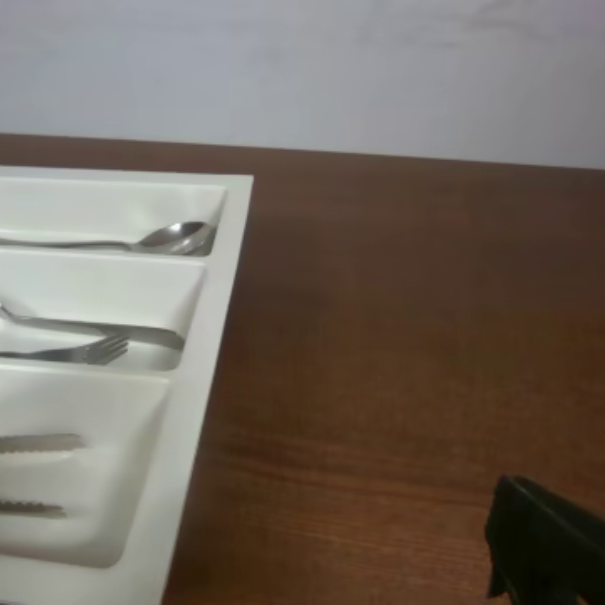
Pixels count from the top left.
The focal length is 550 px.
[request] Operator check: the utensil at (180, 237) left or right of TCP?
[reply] Should be left.
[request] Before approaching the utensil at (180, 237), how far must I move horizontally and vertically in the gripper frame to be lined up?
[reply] You'd move 1.6in to the left and 2.7in down.
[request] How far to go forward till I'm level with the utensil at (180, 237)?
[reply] 14.2in in the pointing direction.
